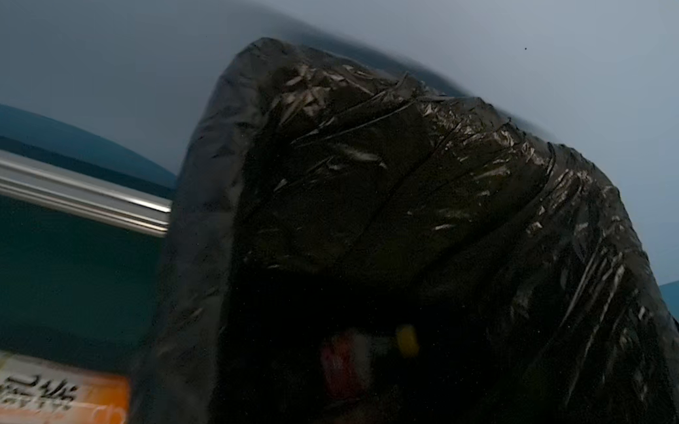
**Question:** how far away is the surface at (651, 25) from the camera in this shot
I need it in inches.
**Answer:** roughly 12.0 inches

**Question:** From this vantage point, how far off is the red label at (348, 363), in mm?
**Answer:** roughly 458 millimetres

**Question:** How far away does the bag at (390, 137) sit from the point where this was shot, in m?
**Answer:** roughly 0.275 metres

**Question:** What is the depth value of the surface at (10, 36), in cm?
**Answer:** roughly 39.2 centimetres

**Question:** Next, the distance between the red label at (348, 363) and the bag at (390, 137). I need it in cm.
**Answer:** roughly 26.4 centimetres

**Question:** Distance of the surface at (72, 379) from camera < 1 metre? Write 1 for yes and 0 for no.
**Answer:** 1

